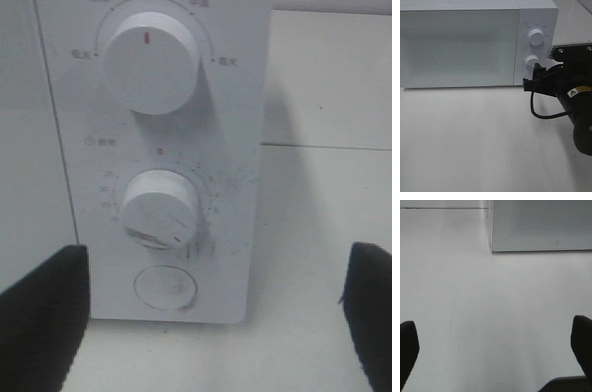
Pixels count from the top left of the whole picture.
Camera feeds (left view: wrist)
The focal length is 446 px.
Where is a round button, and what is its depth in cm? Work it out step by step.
Position in the image: (165, 287)
Edge pixels: (135, 287), (196, 287)
Span in the image = 196 - 135 = 61 px
True span ≈ 3.6 cm
Depth = focal length · true span / span in the image = 446 · 3.6 / 61 = 26.3 cm
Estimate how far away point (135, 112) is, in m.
0.20
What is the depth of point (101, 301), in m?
0.27
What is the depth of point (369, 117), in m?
0.58
